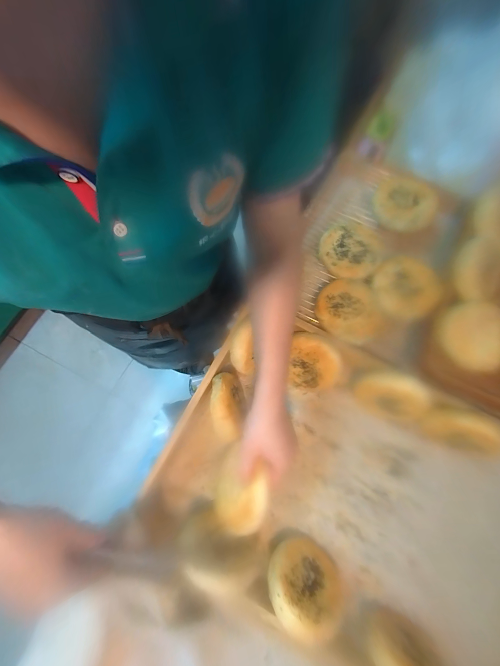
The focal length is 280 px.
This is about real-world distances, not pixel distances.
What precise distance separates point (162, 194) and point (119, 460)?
4.309 ft

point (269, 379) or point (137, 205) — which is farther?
point (269, 379)

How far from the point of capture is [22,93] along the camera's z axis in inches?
5.58

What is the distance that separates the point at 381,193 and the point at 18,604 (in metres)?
0.763

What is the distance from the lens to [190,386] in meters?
1.273

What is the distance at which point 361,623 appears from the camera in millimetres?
420

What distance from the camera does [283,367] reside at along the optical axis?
13.89 inches

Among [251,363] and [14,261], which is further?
[251,363]

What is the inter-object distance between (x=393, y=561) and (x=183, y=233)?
1.903ft

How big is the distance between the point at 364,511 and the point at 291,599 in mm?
181

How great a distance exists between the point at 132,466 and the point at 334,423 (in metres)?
1.068

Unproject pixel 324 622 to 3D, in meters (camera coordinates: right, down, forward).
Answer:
(0.095, 0.368, 0.354)

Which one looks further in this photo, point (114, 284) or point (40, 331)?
point (40, 331)

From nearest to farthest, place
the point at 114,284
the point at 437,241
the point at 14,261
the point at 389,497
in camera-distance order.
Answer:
the point at 14,261 → the point at 114,284 → the point at 389,497 → the point at 437,241

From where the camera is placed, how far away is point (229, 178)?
0.692ft

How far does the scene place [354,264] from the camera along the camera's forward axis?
0.502m

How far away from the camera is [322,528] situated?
46.4cm

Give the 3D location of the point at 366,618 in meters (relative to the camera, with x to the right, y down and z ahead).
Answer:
(0.178, 0.435, 0.424)

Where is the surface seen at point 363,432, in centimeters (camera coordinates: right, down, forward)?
(19.5, 17.2, 47.9)

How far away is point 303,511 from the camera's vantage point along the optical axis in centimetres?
47.0

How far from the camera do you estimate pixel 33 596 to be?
23.8 cm

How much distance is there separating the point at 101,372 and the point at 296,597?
4.161 ft

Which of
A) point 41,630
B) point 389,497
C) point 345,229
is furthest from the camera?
point 345,229
